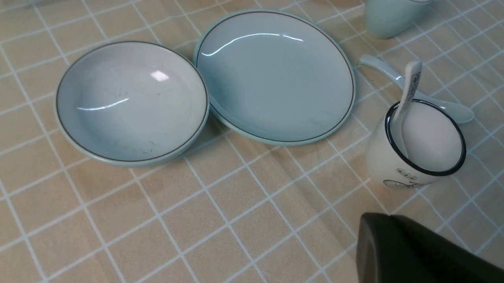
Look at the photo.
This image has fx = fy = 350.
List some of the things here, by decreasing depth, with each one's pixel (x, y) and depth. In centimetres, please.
ceramic spoon: [461, 114]; 44.0 cm
light green cup: [384, 19]; 43.8 cm
light blue plate: [274, 78]; 39.9 cm
light blue bowl: [130, 104]; 35.4 cm
white enamel mug: [436, 147]; 33.9 cm
ceramic spoon: [413, 69]; 29.1 cm

